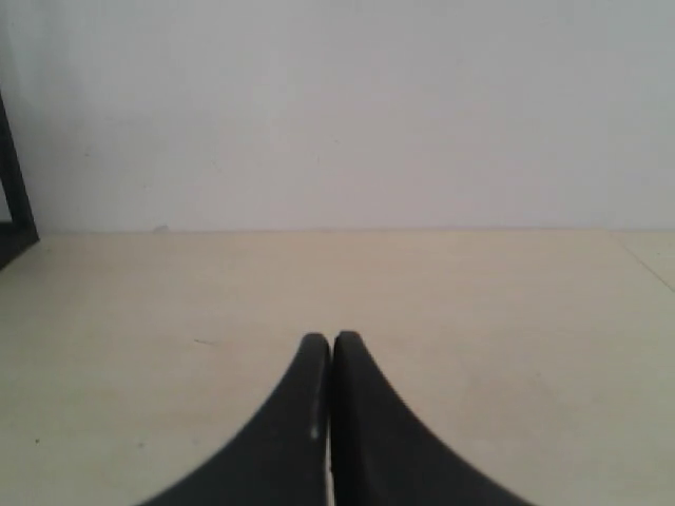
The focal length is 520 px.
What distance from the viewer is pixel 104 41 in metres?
0.585

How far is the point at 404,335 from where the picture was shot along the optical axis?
0.488 m

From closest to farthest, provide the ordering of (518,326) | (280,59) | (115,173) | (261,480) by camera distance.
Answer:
(261,480)
(518,326)
(280,59)
(115,173)

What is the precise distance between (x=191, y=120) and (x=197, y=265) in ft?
0.568

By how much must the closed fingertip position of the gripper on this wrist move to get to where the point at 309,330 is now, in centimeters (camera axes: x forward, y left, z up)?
(37.7, 2.5, -6.1)

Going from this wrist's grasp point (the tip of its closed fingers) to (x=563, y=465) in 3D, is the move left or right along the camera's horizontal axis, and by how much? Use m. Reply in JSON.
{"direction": "right", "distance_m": 0.154}

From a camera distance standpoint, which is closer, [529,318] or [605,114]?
[529,318]

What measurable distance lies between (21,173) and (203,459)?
1.552 ft

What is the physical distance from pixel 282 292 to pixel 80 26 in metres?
0.368

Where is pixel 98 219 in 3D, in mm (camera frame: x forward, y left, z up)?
(685, 311, 17)

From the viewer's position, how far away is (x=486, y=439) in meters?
0.375

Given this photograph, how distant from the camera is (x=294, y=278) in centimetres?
58.6

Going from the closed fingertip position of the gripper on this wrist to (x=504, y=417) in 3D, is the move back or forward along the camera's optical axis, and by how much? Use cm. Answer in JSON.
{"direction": "forward", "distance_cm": 27.4}

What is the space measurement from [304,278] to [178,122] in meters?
0.243

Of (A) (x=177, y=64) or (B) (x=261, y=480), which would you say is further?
(A) (x=177, y=64)

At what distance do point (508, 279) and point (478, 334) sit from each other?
115 millimetres

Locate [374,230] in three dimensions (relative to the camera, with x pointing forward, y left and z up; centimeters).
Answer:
(69.0, -5.2, 0.3)

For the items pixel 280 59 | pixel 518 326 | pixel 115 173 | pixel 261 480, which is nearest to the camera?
pixel 261 480

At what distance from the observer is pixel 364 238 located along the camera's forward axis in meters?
0.679

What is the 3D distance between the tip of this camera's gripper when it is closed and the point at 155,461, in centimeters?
29.9

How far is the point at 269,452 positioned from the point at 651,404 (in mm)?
432

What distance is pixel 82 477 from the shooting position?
0.350 metres

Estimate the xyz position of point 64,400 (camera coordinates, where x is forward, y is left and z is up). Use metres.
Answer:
(0.417, 0.215, -0.133)

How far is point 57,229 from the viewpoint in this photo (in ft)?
2.266

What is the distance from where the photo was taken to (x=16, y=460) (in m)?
0.363

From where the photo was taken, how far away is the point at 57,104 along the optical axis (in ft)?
2.023

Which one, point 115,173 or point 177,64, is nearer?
point 177,64
